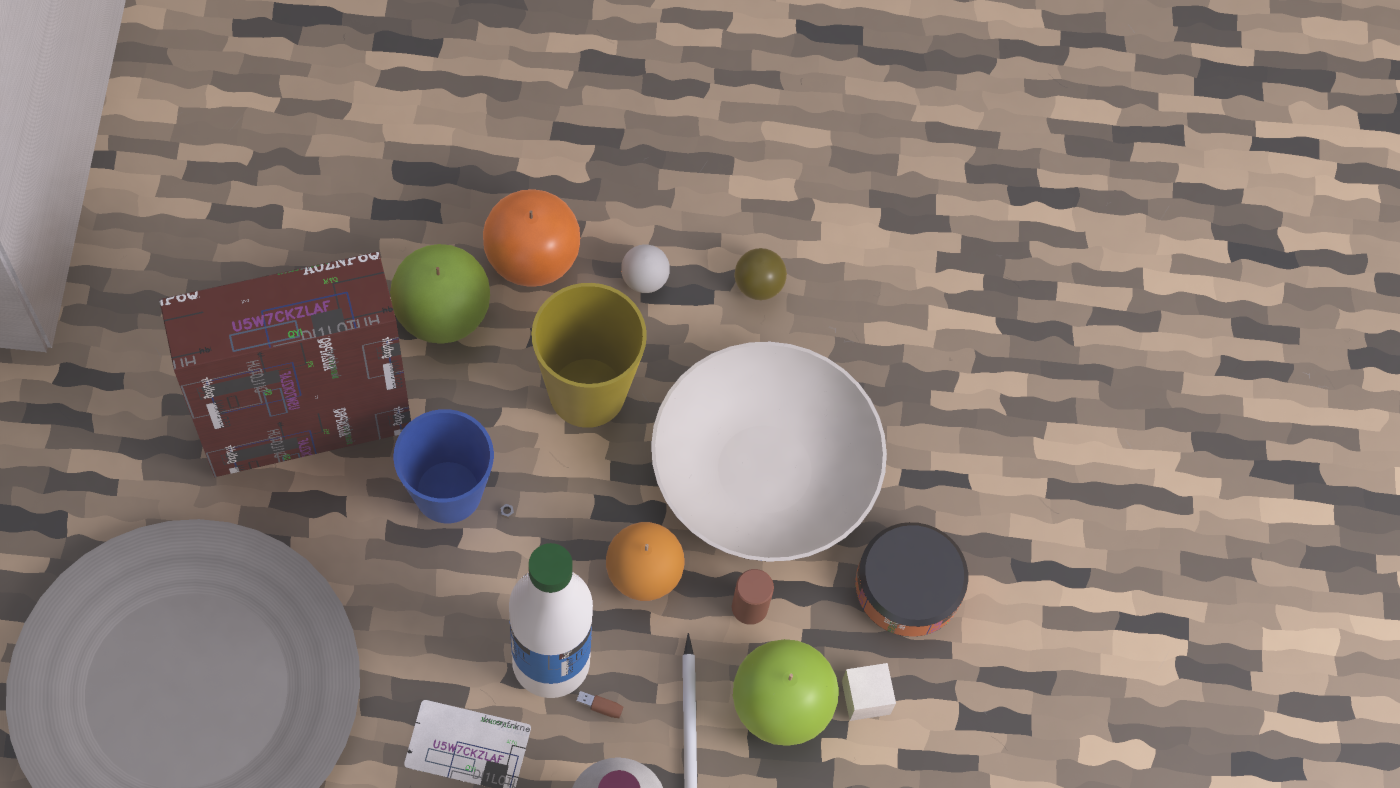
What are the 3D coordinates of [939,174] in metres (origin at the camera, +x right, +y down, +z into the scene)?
(0.203, -0.186, 1.990)

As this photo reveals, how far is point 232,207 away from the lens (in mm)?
1940

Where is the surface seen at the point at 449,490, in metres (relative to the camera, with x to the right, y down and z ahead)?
(-0.198, 0.076, 1.850)

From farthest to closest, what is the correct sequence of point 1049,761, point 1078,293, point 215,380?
point 1078,293 > point 1049,761 > point 215,380

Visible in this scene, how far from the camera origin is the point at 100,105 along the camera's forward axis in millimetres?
1960

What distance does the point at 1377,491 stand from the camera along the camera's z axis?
6.233 feet

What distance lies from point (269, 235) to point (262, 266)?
0.029 m

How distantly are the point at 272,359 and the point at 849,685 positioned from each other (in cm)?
49.7

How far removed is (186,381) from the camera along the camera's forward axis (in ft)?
5.490

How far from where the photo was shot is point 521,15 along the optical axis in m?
2.027

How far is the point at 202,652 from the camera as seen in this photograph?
5.867 feet

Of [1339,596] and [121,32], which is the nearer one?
[1339,596]

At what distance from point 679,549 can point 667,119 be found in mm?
403

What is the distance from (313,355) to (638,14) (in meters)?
0.510

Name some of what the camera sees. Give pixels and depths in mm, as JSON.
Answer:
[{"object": "bottle", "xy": [550, 624], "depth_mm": 1648}, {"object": "bowl", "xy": [769, 451], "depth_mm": 1879}]

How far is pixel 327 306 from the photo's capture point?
1.676 metres

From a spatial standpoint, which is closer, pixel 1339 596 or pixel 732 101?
pixel 1339 596

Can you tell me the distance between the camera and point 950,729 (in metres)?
1.802
